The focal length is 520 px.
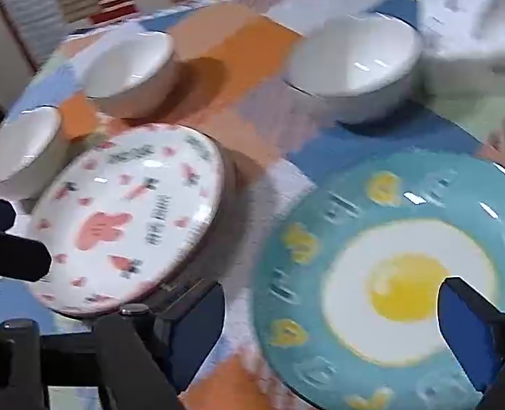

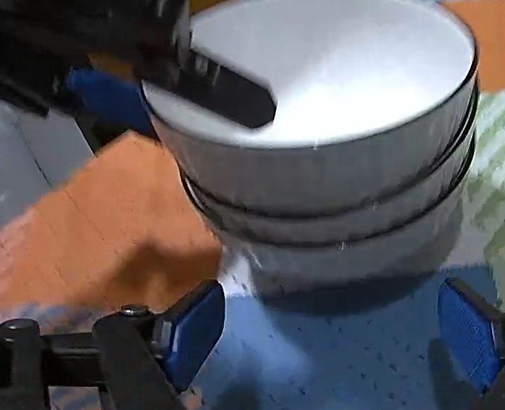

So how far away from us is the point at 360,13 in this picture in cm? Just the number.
20.4
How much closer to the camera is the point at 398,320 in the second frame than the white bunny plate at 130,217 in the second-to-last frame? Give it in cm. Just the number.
23.9
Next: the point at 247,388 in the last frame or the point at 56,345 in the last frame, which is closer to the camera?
point at 56,345 in the last frame
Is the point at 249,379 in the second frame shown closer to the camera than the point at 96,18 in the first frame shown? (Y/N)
Y
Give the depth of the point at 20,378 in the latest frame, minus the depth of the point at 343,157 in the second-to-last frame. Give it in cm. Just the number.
-35.0
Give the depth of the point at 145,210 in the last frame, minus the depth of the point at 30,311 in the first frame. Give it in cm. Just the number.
-16.0
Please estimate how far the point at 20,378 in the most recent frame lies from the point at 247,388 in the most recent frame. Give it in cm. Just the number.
14.5
